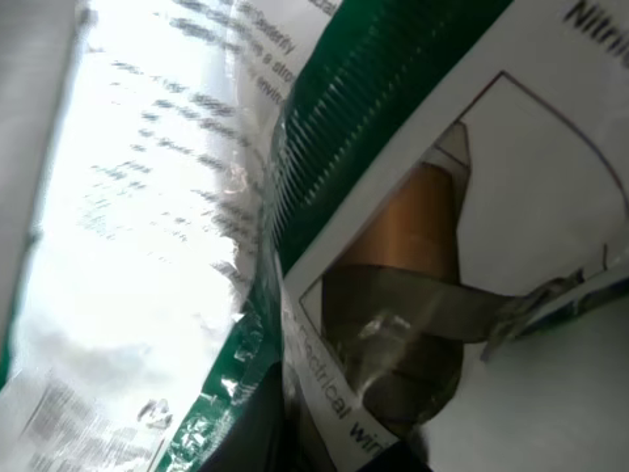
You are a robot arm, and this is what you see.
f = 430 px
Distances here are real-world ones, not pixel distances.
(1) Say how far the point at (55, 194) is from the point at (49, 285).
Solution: It's about 24 millimetres.
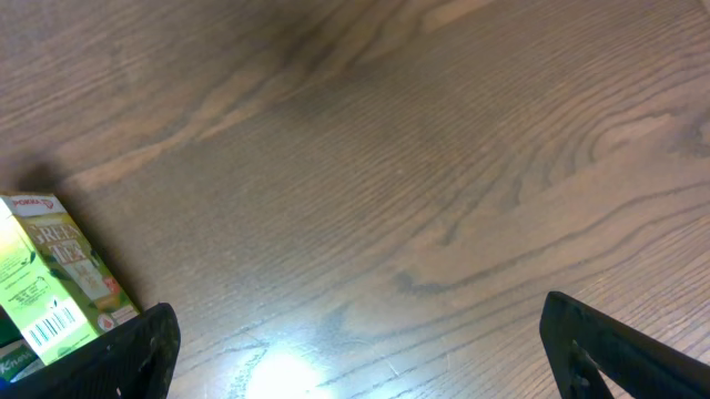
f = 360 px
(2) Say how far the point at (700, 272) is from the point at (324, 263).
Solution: It's about 359 millimetres.
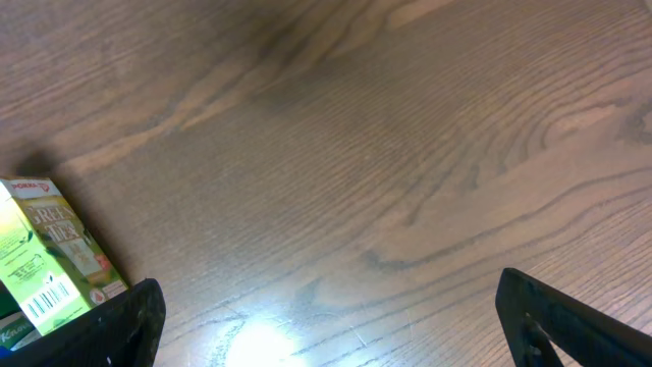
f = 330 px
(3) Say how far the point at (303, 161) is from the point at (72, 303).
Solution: It's about 208 millimetres.
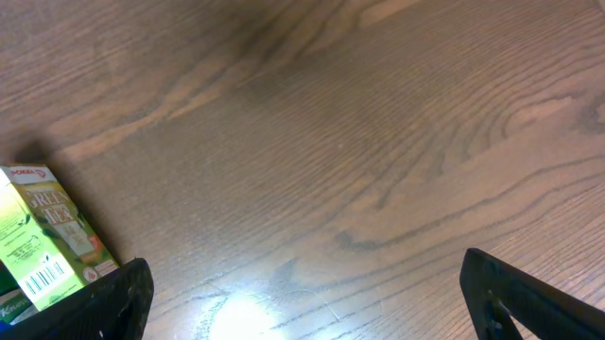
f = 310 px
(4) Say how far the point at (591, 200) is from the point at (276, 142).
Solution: It's about 360 millimetres.
